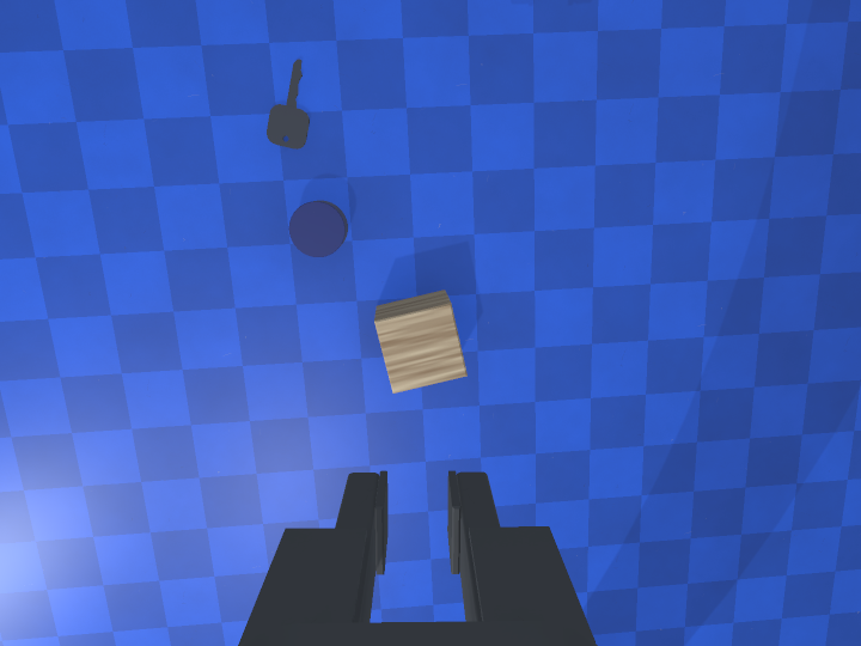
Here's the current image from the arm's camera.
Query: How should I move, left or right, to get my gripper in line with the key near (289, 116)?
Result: Left.
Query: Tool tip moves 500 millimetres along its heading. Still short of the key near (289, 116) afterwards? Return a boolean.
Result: False
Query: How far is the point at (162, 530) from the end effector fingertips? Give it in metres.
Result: Approximately 0.365 metres.
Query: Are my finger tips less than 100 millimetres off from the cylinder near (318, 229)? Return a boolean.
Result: False
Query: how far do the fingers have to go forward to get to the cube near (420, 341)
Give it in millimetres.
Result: Approximately 208 millimetres.
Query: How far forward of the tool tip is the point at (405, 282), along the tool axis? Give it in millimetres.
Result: Approximately 258 millimetres.
